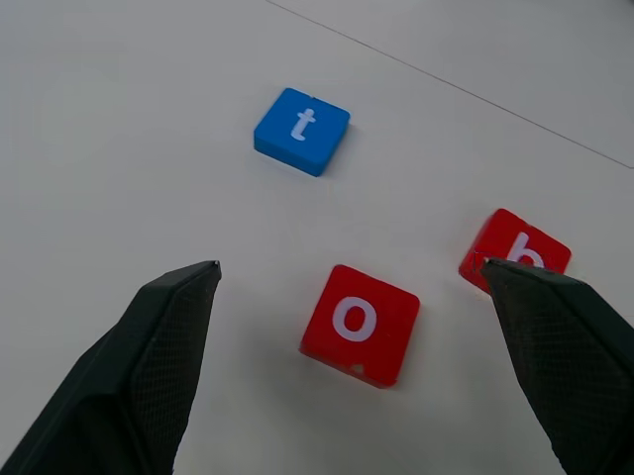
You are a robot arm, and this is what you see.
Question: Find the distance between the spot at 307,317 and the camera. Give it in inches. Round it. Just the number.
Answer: 5

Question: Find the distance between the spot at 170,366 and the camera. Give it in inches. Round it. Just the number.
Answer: 3

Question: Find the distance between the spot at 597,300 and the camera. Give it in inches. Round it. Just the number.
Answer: 3

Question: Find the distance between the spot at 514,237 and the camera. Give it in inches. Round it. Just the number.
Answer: 6

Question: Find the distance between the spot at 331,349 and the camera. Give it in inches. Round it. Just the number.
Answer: 5

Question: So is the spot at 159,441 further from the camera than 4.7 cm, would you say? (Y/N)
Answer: Y

